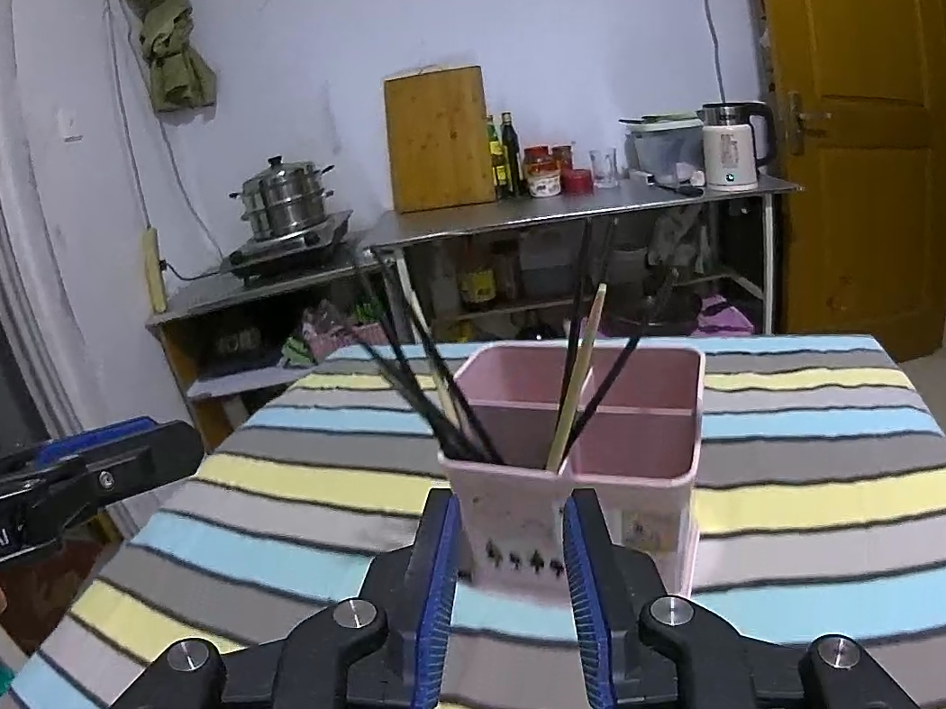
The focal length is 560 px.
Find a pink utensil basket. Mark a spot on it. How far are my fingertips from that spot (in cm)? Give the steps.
Where the fingertips would meet: pixel (510, 522), depth ≈ 12.9 cm
Pink utensil basket: pixel (638, 452), depth ≈ 31.0 cm
Forward = object depth − fingertip depth = 31.0 − 12.9 = 18.1 cm
Right of the fingertips ≈ 7.5 cm
Down from the fingertips ≈ 1.1 cm
Distance = √(forward² + right² + down²) = √(18.1² + 7.5² + 1.1²) = 19.6 cm
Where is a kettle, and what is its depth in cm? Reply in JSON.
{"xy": [738, 139], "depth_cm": 125.0}
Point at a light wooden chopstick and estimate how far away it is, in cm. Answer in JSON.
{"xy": [563, 419], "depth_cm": 26.4}
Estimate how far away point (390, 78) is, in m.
1.54
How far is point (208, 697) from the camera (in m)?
0.06
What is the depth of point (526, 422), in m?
0.33
